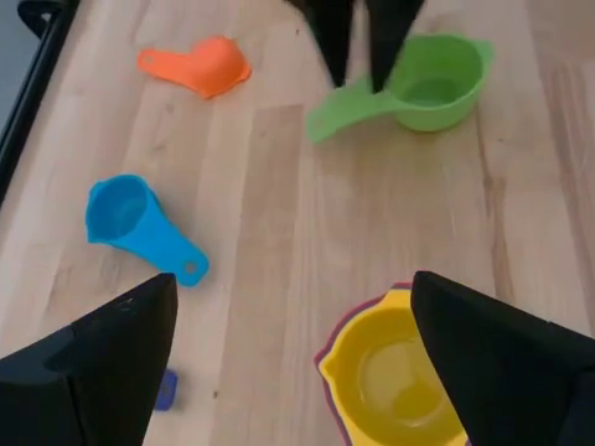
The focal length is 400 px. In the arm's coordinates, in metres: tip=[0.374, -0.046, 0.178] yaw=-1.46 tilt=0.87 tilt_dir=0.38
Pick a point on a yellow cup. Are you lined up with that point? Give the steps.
Yellow cup: at (389, 404)
Going straight down, the gripper lands at: (350, 367)
Gap right in the picture: about 0.017 m
Gap up in the picture: about -0.018 m
Picture right, in the arm's axes = (cos(yaw), sin(yaw)) = (cos(-1.46), sin(-1.46)) = (0.111, -0.994)
Picture up, in the arm's axes = (-sin(yaw), cos(yaw)) = (0.994, 0.111)
Move = gap right * picture right + gap up * picture up = 0.017 * (0.111, -0.994) + (-0.018) * (0.994, 0.111) = (-0.016, -0.019) m
Goal = tip + move = (0.374, -0.046) + (-0.016, -0.019) = (0.358, -0.065) m
Distance to move = sqrt((-0.016)^2 + (-0.019)^2) = 0.025 m
Lined up (within 0.02 m)? 0.025 >= 0.02, so no
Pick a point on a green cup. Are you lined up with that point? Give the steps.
Green cup: at (428, 97)
Going straight down, the gripper lands at: (350, 367)
Gap right in the picture: about 0.080 m
Gap up in the picture: about 0.208 m
Picture right, in the arm's axes = (cos(yaw), sin(yaw)) = (cos(-1.46), sin(-1.46)) = (0.111, -0.994)
Picture up, in the arm's axes = (-sin(yaw), cos(yaw)) = (0.994, 0.111)
Move = gap right * picture right + gap up * picture up = 0.080 * (0.111, -0.994) + 0.208 * (0.994, 0.111) = (0.216, -0.056) m
Goal = tip + move = (0.374, -0.046) + (0.216, -0.056) = (0.590, -0.102) m
Distance to move = sqrt(0.216^2 + (-0.056)^2) = 0.223 m
Lined up (within 0.02 m)? 0.223 >= 0.02, so no
